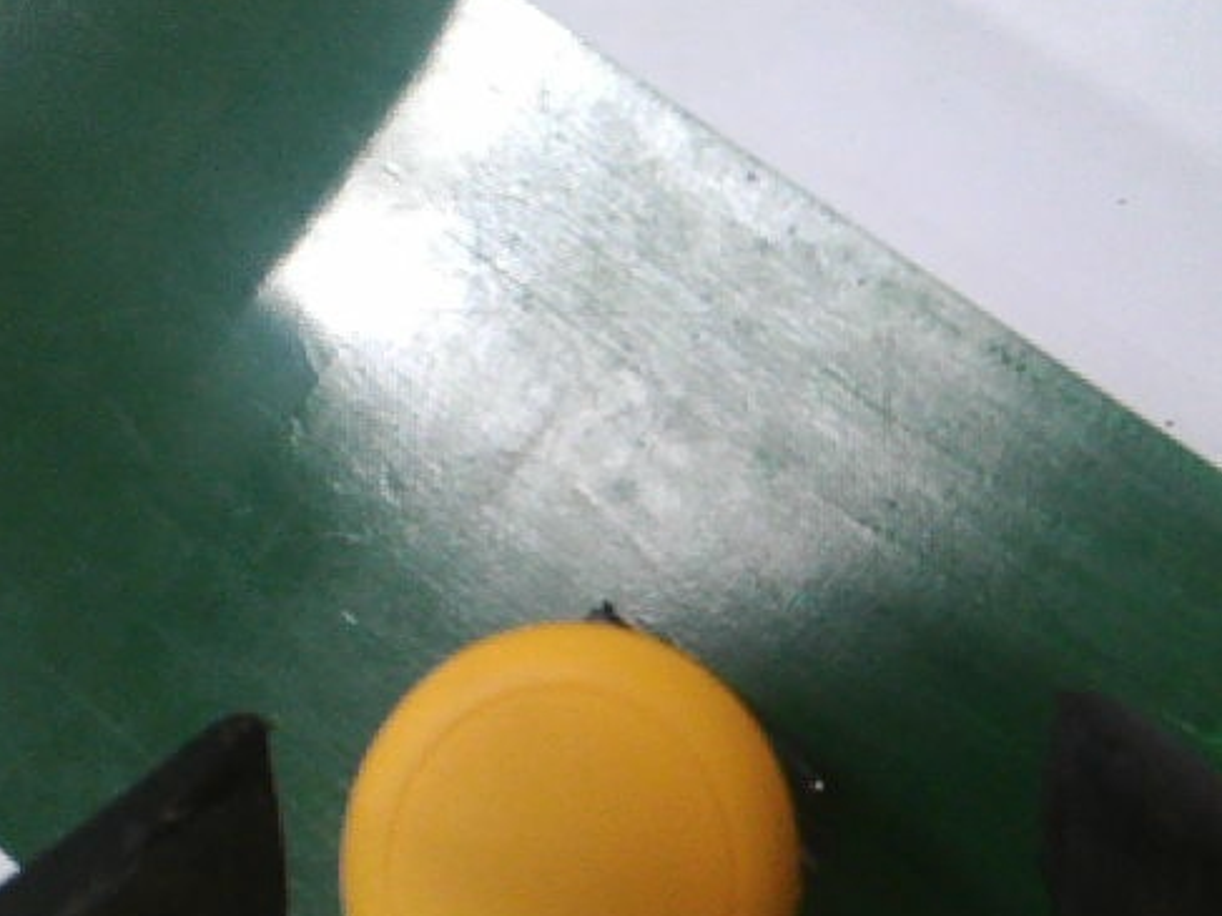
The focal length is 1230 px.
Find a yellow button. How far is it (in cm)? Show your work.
Location: (573, 841)
Endpoints: (342, 858), (796, 858)
Apparent size = 796 - 342 = 454 px
True size ≈ 4.0 cm
Depth = focal length · true size / apparent size = 1230 · 4.0 / 454 = 10.8 cm
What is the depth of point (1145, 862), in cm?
9.4
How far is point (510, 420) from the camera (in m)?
0.19
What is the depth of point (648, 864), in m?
0.10
